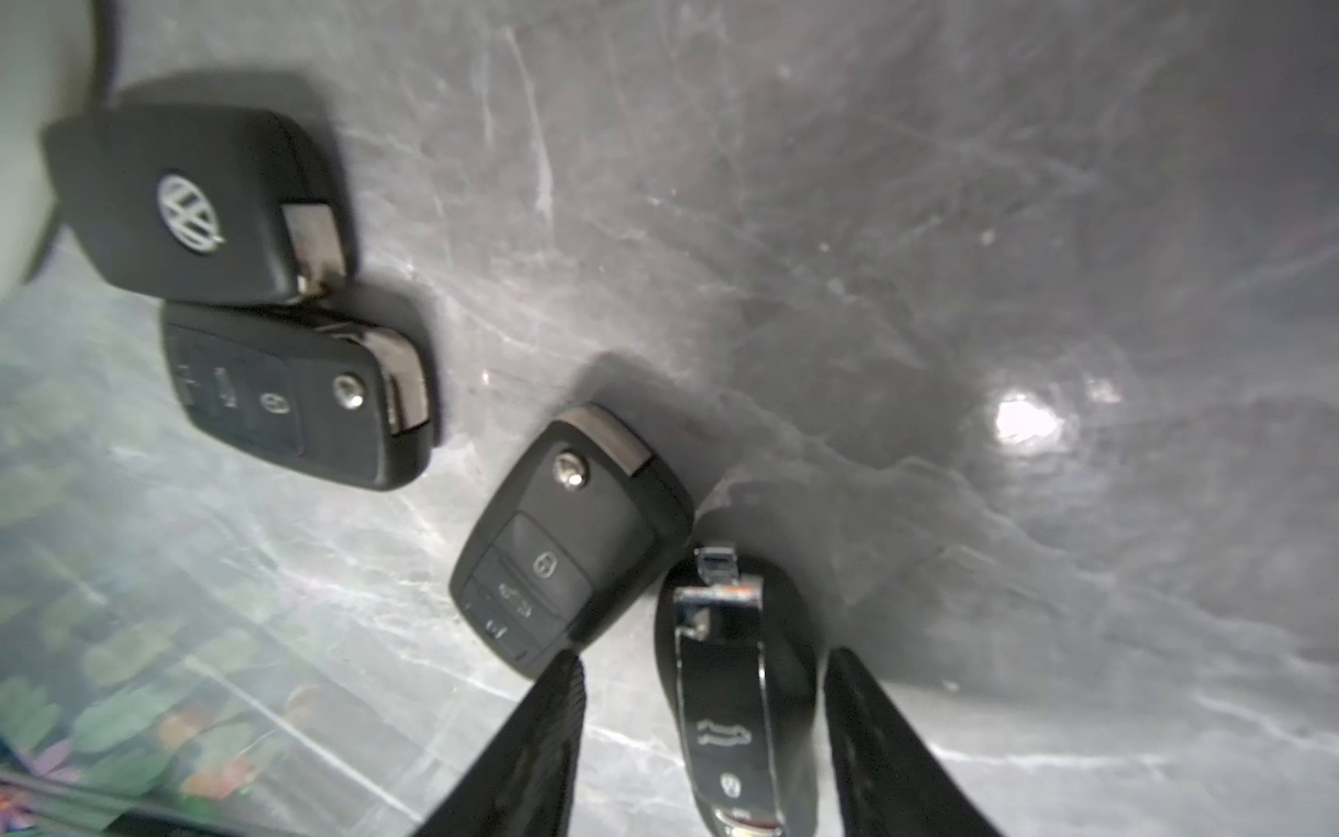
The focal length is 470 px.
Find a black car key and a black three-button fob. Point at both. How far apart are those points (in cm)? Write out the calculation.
Black car key: at (583, 527), depth ≈ 8.4 cm
Black three-button fob: at (192, 190), depth ≈ 8.4 cm
Gap in the image plane ≈ 9.0 cm
Depth gap = 8.4 - 8.4 = 0.0 cm
Total distance = sqrt(gap in the image plane^2 + depth gap^2) = sqrt(9.0^2 + 0.0^2) = 9.0 cm
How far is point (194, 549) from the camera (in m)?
0.161
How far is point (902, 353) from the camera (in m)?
0.074
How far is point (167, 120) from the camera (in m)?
0.081
